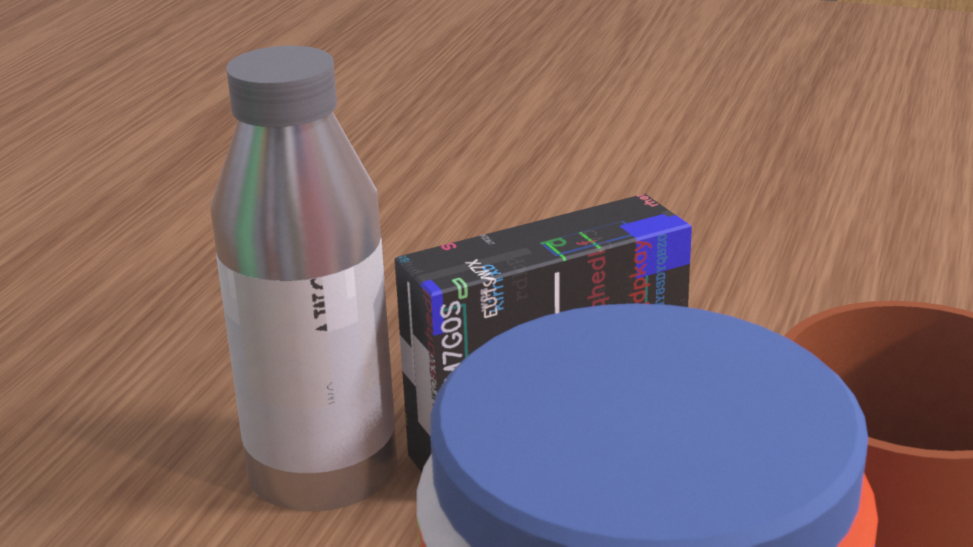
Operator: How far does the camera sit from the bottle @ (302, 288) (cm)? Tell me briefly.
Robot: Maybe 40.0 cm.
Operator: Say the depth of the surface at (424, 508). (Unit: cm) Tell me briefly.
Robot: Maybe 26.6 cm.
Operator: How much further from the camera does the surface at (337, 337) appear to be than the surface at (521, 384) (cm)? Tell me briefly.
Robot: Looks like 14.1 cm.
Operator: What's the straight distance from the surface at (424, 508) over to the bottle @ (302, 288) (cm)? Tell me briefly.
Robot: That's roughly 14.5 cm.
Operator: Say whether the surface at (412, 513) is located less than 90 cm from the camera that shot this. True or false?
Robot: true
